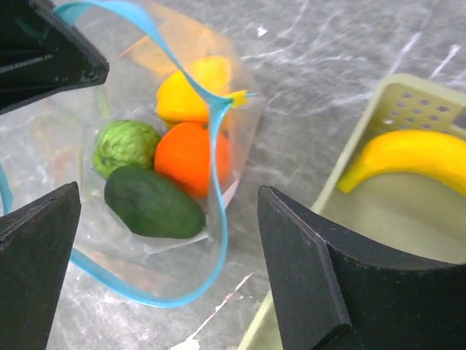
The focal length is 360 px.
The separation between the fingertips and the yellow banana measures 0.249 metres.
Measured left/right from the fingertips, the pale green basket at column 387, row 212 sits 0.200 metres to the right.
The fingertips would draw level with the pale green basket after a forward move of 0.092 metres.
